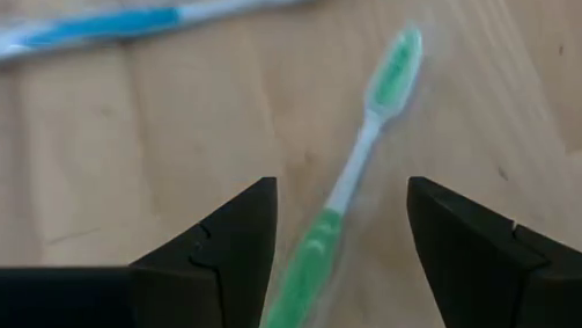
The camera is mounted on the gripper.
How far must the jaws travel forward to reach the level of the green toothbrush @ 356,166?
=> Roughly 20mm
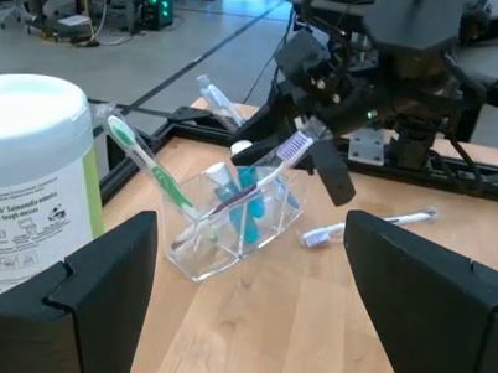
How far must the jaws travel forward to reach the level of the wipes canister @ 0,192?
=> Roughly 97mm
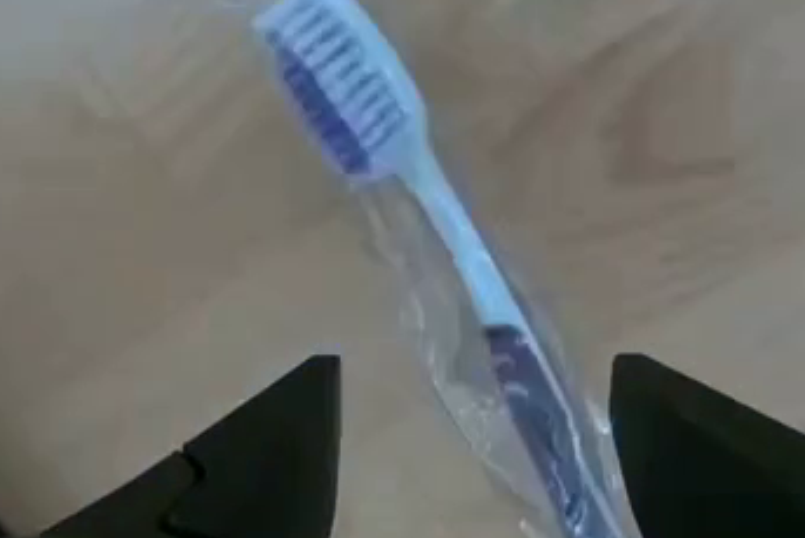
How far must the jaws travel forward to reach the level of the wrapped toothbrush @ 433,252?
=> Roughly 32mm
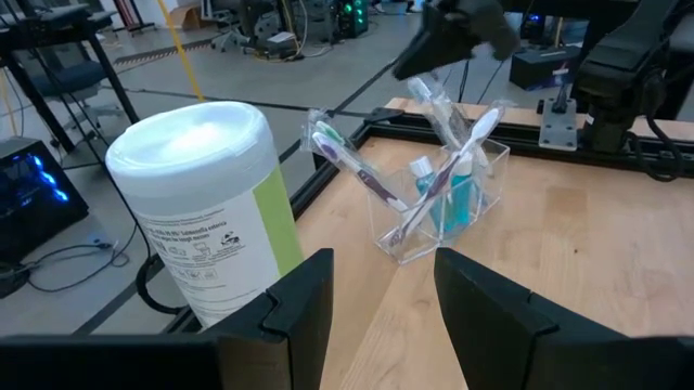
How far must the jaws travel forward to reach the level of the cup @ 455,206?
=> Roughly 287mm
